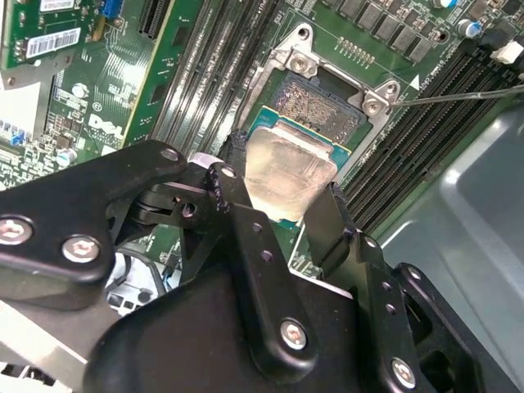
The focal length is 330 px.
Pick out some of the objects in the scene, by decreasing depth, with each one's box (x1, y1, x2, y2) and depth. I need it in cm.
black memory slot: [345, 43, 517, 233]; 19.4 cm
blue connector: [9, 127, 25, 146]; 18.6 cm
green expansion card: [0, 0, 524, 232]; 17.0 cm

